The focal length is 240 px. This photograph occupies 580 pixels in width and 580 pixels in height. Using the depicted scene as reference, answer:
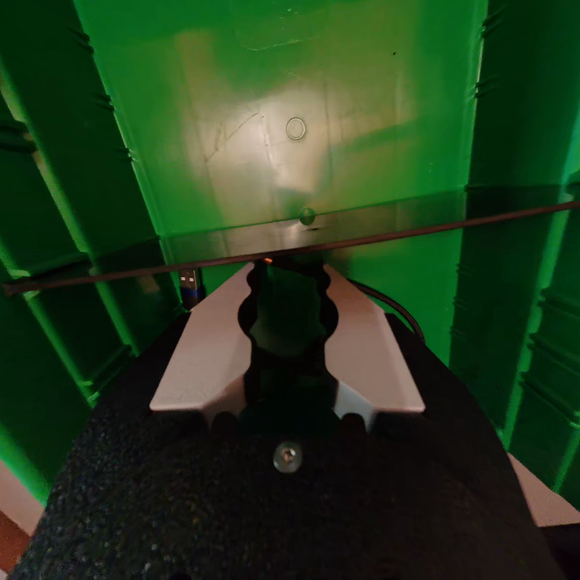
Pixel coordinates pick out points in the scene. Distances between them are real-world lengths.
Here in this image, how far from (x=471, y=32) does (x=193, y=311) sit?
0.179m

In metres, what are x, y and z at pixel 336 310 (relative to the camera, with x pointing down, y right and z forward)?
(0.008, 0.019, 0.099)

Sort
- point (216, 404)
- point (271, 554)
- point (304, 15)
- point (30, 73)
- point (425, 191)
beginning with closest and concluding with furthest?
1. point (271, 554)
2. point (216, 404)
3. point (30, 73)
4. point (304, 15)
5. point (425, 191)

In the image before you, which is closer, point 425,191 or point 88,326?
point 88,326

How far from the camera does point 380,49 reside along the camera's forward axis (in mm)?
116

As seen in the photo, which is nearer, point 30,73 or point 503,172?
point 30,73

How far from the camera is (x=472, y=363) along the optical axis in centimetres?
15.7

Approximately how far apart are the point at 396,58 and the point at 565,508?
0.434m

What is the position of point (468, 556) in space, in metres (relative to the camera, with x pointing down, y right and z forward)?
(0.042, 0.028, 0.038)

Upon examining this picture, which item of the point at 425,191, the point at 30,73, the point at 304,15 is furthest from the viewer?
the point at 425,191

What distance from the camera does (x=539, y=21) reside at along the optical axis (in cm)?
9.1

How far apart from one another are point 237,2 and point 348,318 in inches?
5.86

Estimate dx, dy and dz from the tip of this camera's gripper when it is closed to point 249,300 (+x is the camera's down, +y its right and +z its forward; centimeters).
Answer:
(1.9, -1.8, -4.6)

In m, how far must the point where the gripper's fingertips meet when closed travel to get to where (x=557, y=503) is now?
0.374

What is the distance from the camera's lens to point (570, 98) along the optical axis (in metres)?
0.086

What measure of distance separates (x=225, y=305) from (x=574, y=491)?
17.7 cm

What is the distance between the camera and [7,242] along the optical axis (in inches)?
3.04

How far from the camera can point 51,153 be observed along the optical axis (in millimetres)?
92

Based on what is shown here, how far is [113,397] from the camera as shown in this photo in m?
0.065

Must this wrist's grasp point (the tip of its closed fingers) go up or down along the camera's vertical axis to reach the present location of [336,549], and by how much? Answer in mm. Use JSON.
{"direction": "down", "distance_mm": 56}

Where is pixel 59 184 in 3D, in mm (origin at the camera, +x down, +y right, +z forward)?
(-41, -89, 94)

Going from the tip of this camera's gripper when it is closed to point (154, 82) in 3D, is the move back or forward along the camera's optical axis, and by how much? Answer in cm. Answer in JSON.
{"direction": "back", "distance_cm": 3.2}

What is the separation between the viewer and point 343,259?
0.154 meters

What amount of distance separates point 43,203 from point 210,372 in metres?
0.089

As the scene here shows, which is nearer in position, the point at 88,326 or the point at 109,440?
the point at 109,440

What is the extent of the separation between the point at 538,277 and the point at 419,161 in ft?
0.263

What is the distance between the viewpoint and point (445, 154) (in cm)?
13.2
